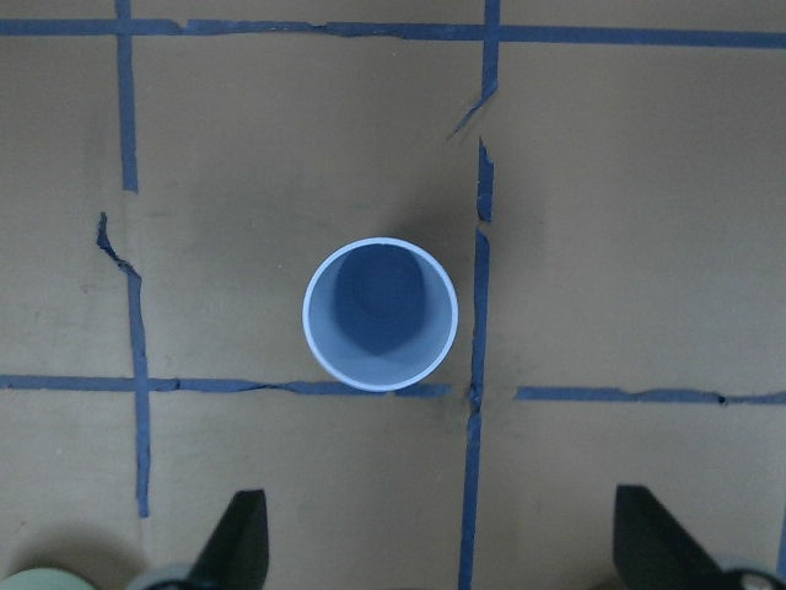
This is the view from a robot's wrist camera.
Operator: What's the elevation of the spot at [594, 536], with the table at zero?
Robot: 0.0 cm
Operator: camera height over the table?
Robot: 38.1 cm
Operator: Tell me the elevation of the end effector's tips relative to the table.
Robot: 23.3 cm
